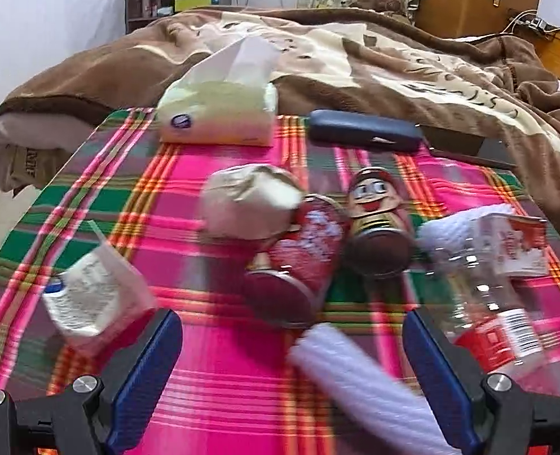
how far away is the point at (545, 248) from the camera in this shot 234 mm.
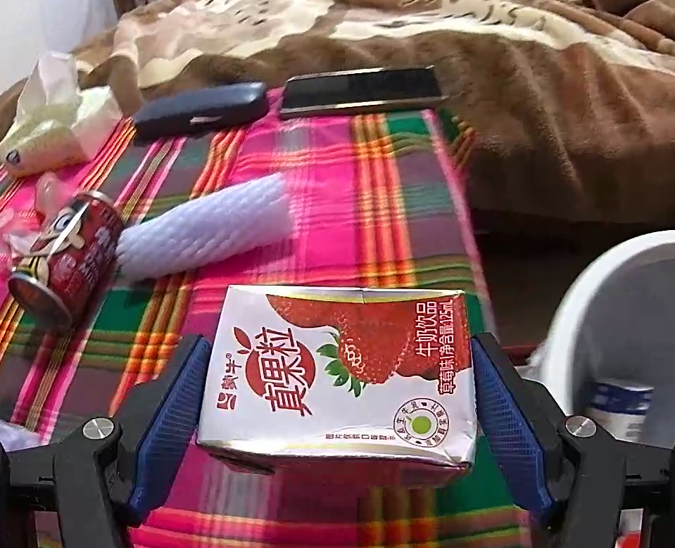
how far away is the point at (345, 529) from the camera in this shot 147 mm.
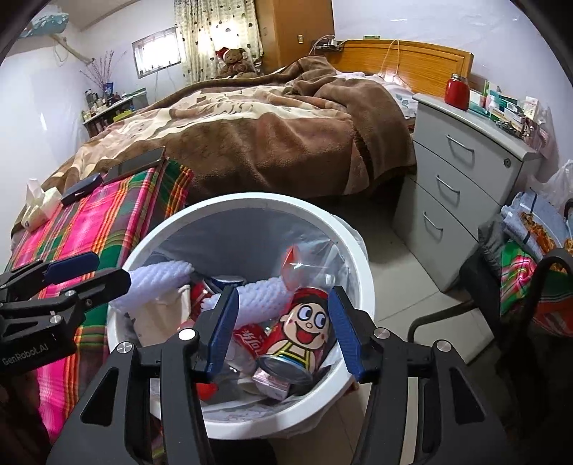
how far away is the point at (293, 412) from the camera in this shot 97 mm.
